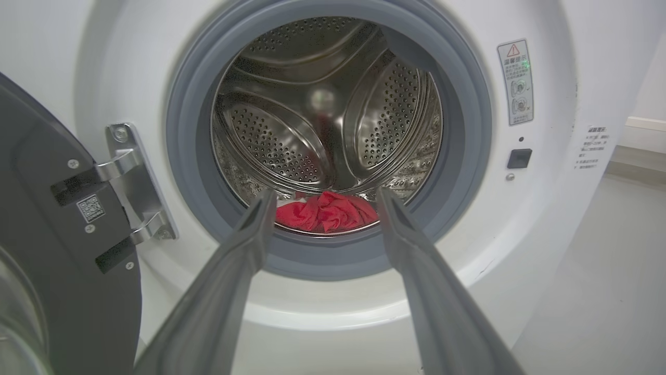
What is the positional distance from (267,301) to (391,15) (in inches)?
14.97

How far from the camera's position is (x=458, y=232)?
328 millimetres

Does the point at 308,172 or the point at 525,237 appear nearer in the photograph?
the point at 525,237

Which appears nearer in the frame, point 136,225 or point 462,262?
point 136,225

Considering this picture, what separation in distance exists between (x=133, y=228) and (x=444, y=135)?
36.2 centimetres

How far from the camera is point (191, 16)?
20.7 centimetres

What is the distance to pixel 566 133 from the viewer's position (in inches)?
9.81

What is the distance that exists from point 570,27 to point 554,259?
283 mm

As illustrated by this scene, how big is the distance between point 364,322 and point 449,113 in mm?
312

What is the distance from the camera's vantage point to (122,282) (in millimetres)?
247

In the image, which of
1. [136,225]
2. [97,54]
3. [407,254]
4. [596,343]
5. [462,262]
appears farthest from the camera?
[596,343]

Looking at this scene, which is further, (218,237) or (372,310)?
(372,310)

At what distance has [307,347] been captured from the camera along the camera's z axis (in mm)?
402

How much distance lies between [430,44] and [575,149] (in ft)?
0.62

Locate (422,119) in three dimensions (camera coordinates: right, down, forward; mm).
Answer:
(229, -156, 639)

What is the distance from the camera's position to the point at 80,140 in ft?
0.77

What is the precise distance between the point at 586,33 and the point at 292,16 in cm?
24.9

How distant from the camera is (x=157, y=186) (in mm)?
277

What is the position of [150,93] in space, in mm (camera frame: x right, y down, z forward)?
(-168, -82, 235)

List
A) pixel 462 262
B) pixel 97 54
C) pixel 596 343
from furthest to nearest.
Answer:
pixel 596 343, pixel 462 262, pixel 97 54

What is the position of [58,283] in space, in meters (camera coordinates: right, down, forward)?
(-0.221, 0.082, 0.196)

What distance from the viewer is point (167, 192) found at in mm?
284

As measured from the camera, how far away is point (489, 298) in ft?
1.18
